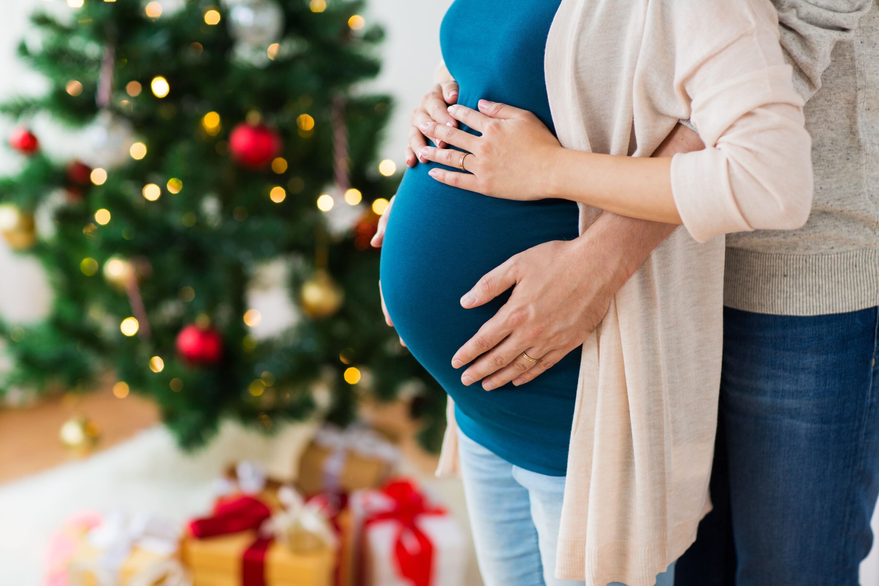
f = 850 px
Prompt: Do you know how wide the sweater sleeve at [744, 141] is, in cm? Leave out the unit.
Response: 16.0

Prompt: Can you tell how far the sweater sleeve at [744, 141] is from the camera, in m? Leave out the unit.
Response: 0.991

